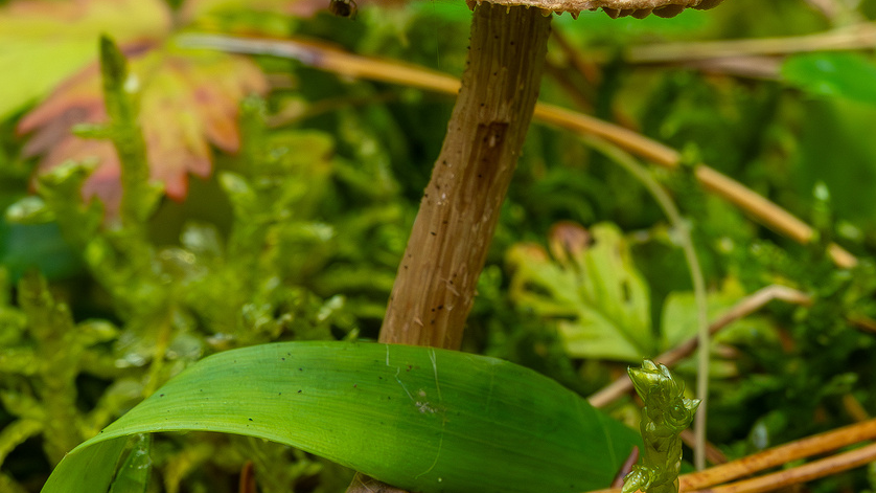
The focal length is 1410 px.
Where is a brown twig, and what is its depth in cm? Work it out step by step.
Location: (540, 114)
Endpoints: (177, 40), (851, 254)
Apparent size = √((851 - 177)² + (254 - 40)²) = 707 px
Real size ≈ 5.8 cm
Depth = focal length × real size / apparent size = 1410 × 5.8 / 707 = 11.6 cm
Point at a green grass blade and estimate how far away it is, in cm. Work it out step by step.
Location: (335, 423)
Endpoints: (46, 487), (635, 433)
Apparent size = √((635 - 46)² + (487 - 433)²) = 591 px
Real size ≈ 3.1 cm
Depth = focal length × real size / apparent size = 1410 × 3.1 / 591 = 7.4 cm
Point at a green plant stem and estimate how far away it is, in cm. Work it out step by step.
Location: (697, 286)
Endpoints: (620, 150), (706, 466)
Apparent size = √((706 - 620)² + (466 - 150)²) = 327 px
Real size ≈ 2.4 cm
Depth = focal length × real size / apparent size = 1410 × 2.4 / 327 = 10.3 cm
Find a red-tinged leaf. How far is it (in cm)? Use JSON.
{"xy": [27, 45], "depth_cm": 11.2}
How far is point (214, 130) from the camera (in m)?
0.103
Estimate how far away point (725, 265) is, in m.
0.106
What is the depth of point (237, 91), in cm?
10.6
